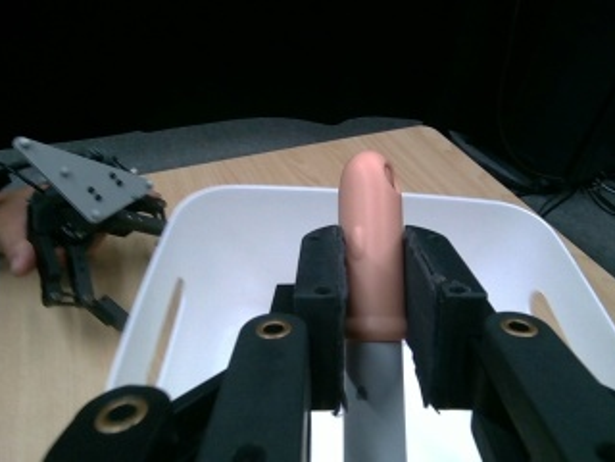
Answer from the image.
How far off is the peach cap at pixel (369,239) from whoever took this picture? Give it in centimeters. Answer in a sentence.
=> From the viewpoint of this photo, the peach cap at pixel (369,239) is 10 centimeters away.
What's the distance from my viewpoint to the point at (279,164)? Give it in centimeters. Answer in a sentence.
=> The point at (279,164) has a depth from the camera of 57 centimeters.
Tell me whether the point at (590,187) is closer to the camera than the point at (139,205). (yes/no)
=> no
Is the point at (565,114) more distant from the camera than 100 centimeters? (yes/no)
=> yes
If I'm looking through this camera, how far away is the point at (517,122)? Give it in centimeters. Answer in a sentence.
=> The distance between the camera and the point at (517,122) comes out to 154 centimeters.
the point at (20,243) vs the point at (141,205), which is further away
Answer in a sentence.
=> For the point at (20,243) versus the point at (141,205), the deeper object is the point at (141,205).
